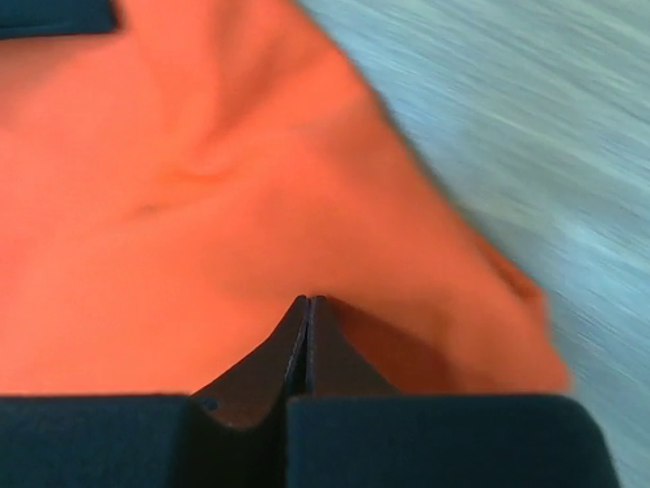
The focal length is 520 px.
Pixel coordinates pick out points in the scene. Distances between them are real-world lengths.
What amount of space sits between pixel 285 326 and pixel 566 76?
0.359 feet

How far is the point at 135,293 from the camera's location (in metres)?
0.184

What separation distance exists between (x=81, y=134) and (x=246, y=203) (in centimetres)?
7.4

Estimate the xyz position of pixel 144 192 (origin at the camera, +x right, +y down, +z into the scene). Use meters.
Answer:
(-0.064, -0.018, 0.183)

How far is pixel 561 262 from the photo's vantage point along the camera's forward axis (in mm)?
155

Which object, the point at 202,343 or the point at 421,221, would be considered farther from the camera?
the point at 202,343

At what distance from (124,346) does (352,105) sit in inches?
4.59

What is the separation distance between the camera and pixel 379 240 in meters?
0.155

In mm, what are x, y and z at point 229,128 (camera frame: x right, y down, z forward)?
(-31, -38, 169)

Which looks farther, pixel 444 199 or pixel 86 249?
pixel 86 249

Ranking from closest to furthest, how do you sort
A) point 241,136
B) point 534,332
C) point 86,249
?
1. point 534,332
2. point 241,136
3. point 86,249

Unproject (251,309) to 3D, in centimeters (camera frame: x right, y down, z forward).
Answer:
(-2.4, 2.2, 17.3)

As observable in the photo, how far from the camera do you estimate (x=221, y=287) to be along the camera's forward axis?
0.572ft

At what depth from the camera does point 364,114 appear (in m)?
0.161

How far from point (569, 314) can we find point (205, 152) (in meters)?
0.126

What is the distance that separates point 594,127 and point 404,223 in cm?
6.2

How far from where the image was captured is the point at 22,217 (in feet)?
0.656

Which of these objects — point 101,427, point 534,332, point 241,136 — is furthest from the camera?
point 241,136

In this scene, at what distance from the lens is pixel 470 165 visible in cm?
16.2

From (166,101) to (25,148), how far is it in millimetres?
66

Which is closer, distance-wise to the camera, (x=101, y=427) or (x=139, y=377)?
(x=101, y=427)

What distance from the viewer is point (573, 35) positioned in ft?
0.488

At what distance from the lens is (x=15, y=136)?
19.9 centimetres
